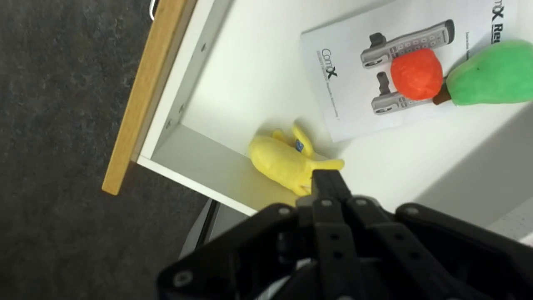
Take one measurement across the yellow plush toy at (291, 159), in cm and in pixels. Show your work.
True span ≈ 7.0 cm
Opposite edges: (275, 181), (308, 139)
Span in the image = √((308 - 275)² + (181 - 139)²) = 53 px
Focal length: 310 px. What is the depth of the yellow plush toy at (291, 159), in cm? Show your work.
Depth = focal length × true span / span in the image = 310 × 7.0 / 53 = 40.9 cm
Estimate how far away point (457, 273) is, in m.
0.105
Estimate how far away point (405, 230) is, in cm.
10.1
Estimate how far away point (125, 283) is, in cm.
205.8
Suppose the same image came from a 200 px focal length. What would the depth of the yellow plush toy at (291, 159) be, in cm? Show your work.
Depth = focal length × true span / span in the image = 200 × 7.0 / 53 = 26.4 cm
